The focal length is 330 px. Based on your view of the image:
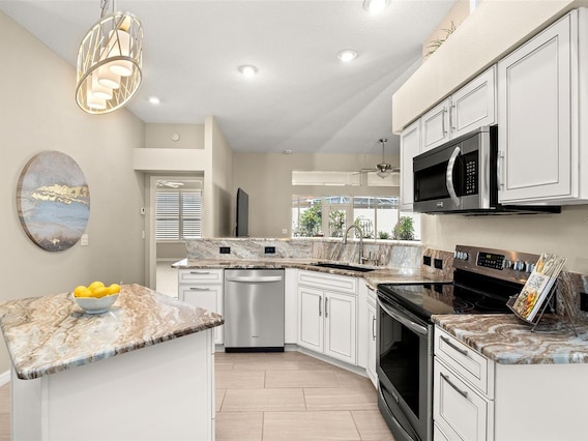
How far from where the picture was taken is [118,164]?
4.29 m

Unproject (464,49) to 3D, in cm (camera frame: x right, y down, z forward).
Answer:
(94, -95, 185)

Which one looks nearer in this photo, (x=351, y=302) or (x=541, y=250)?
(x=541, y=250)

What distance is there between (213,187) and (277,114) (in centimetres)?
142

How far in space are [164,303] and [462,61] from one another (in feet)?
6.87

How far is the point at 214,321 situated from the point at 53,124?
2844 millimetres

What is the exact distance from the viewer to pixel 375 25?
2616mm

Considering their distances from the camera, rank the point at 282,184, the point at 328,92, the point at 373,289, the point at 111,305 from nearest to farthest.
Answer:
the point at 111,305 → the point at 373,289 → the point at 328,92 → the point at 282,184

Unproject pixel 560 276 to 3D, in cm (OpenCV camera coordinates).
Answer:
(123, 26, 155)

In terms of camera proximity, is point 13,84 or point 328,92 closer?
point 13,84

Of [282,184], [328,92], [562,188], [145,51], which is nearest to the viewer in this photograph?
[562,188]

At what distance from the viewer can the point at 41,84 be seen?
2946 mm

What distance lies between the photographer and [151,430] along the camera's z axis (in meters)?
1.32

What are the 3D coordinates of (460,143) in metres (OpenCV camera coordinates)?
(0.90, -0.42, 1.81)

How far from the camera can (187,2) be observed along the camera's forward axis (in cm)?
237

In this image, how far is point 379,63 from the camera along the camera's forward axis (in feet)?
10.7

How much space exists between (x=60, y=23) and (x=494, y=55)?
3.13 meters

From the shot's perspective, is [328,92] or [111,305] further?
[328,92]

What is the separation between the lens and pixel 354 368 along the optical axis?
2.92 meters

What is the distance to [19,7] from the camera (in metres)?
2.47

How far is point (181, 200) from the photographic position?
31.8 feet

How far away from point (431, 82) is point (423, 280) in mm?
1385

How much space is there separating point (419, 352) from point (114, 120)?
4.26 meters
